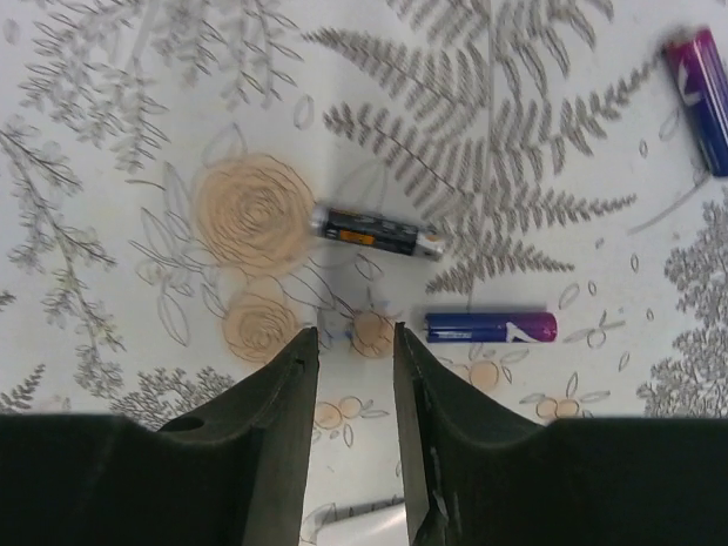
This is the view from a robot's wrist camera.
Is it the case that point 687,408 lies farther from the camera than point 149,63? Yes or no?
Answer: yes
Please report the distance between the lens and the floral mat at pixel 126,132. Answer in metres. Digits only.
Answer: 0.138
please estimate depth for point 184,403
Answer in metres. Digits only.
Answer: 0.173
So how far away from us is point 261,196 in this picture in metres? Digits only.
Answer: 0.145
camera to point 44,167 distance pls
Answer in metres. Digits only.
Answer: 0.141
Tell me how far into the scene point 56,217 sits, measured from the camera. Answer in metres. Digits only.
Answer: 0.147
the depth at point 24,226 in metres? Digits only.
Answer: 0.148
